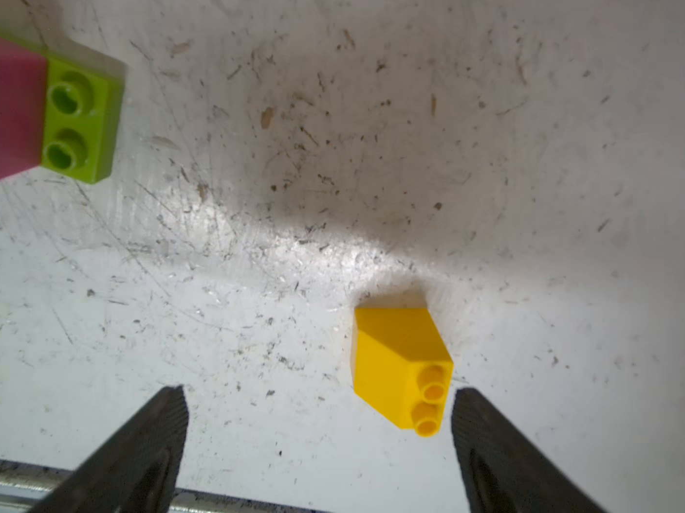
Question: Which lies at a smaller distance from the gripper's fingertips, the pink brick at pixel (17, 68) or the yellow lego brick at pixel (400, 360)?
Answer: the yellow lego brick

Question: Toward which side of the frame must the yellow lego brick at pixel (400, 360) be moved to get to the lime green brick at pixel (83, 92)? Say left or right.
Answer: left

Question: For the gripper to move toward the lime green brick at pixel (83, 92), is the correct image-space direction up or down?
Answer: up

